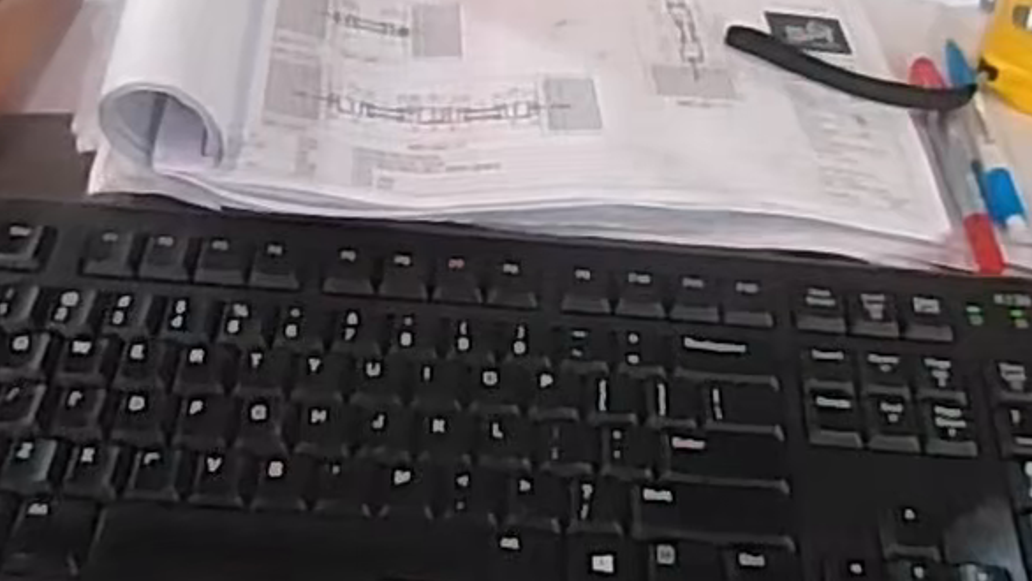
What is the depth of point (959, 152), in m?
0.490
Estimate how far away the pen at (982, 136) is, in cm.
50.7
